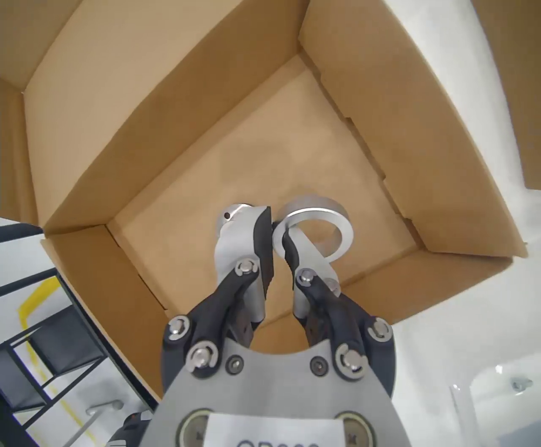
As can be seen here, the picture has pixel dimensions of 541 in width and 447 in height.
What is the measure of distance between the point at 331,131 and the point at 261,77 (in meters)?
0.07

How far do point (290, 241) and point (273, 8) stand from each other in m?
0.14

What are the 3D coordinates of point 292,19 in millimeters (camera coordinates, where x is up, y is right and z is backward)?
(136, 15, -126)

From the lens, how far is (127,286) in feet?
0.72

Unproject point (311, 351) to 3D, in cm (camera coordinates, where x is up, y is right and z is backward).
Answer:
(-4.1, 1.4, -6.5)

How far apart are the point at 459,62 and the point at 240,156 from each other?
195 mm

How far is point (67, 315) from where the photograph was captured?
1.17m

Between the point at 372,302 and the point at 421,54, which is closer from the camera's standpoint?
the point at 421,54

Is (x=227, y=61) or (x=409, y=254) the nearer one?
(x=227, y=61)

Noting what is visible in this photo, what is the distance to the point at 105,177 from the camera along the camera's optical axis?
0.17 meters

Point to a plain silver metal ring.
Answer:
(343, 235)

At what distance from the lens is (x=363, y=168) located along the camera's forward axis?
169 millimetres

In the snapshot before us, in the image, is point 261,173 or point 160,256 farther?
point 160,256

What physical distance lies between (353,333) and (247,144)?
6.61 inches

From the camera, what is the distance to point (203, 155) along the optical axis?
194mm

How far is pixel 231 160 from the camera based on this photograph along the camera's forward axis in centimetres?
19.1

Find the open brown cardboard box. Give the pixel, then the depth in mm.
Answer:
[380,85], 124 mm

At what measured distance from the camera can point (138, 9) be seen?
143mm

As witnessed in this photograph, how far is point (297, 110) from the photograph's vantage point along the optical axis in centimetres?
17.0
